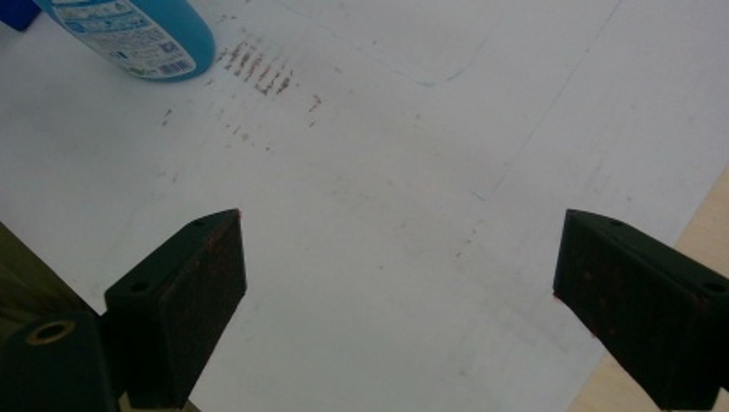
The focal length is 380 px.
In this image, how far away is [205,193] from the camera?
0.300 meters

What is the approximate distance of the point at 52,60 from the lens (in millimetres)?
343

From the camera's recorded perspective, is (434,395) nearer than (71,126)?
Yes

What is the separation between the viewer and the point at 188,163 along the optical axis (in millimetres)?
306

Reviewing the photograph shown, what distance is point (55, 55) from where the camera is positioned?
344mm

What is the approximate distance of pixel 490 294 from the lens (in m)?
0.261

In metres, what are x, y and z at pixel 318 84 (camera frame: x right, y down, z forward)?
(-0.037, -0.099, 0.306)

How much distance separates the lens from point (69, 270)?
0.301m

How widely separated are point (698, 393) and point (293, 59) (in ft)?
1.037

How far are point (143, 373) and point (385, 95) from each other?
10.45 inches

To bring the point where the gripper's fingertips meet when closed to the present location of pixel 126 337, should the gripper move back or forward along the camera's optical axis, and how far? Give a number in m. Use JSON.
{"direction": "back", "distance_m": 0.048}

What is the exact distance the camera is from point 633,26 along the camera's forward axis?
11.18 inches

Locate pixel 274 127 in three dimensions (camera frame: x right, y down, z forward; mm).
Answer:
(-73, -63, 303)

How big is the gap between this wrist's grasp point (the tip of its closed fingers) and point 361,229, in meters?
0.168

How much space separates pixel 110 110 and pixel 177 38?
97 millimetres

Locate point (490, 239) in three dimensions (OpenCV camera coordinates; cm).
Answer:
(9.1, 2.4, 26.8)

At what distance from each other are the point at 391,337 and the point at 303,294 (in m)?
0.071

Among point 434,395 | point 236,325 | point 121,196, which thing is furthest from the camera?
point 121,196

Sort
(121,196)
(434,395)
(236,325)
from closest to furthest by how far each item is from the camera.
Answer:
(434,395), (236,325), (121,196)

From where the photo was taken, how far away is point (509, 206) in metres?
0.270

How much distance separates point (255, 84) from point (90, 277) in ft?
0.673

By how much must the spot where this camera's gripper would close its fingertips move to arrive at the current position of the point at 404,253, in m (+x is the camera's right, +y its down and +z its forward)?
(0.021, 0.028, 0.160)

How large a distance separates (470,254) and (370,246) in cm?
7.2

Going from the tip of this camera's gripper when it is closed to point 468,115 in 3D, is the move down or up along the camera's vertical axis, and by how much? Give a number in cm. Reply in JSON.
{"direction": "up", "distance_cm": 7.5}

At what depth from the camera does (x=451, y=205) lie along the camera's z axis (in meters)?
0.275

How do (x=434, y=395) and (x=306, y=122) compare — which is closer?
(x=434, y=395)
